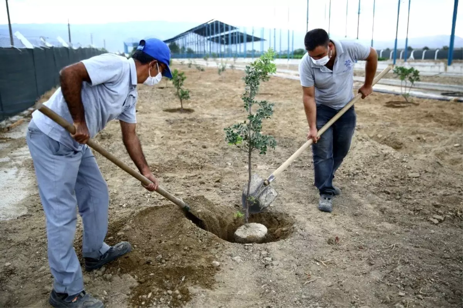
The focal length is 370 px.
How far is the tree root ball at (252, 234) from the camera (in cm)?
349.0
